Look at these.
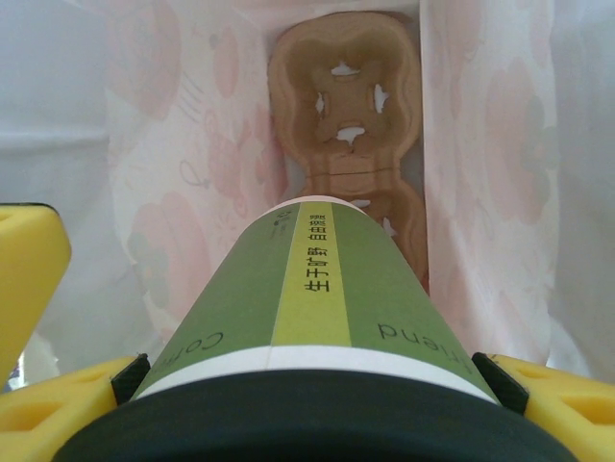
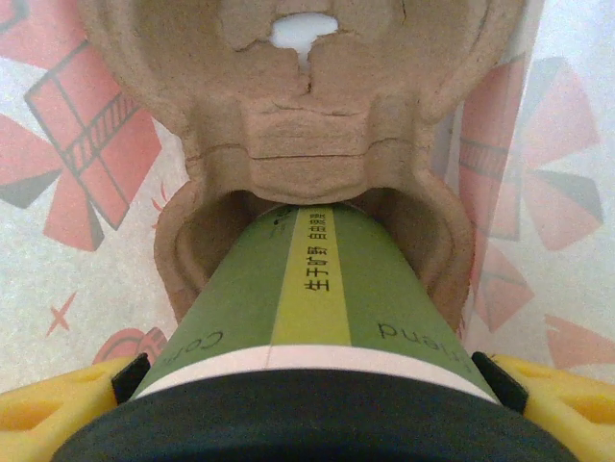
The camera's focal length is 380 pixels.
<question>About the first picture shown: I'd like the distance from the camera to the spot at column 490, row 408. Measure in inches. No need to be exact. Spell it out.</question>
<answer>Two inches</answer>
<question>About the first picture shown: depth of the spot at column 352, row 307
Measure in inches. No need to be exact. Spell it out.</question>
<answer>Three inches</answer>
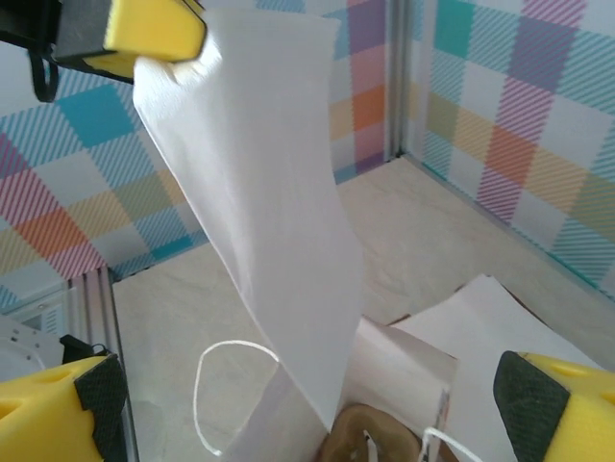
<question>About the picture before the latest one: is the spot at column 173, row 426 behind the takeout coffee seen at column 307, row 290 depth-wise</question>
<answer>No</answer>
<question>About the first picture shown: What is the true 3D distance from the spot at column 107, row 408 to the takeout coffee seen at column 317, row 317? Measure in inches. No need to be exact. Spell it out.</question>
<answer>Two inches</answer>
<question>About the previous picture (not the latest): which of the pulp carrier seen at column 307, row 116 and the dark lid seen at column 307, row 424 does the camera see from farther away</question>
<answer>The pulp carrier</answer>
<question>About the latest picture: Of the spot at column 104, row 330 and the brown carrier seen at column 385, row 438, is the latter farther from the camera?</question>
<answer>No</answer>
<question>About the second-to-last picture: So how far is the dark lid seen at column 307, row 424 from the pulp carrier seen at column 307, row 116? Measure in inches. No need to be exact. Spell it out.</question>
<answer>Three inches</answer>
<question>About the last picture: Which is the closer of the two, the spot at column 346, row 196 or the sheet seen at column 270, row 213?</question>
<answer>The sheet seen at column 270, row 213</answer>
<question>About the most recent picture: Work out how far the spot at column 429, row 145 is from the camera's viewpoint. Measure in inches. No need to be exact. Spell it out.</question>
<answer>Thirty-four inches</answer>
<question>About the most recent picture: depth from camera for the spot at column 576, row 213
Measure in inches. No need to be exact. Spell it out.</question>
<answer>Twenty-three inches</answer>
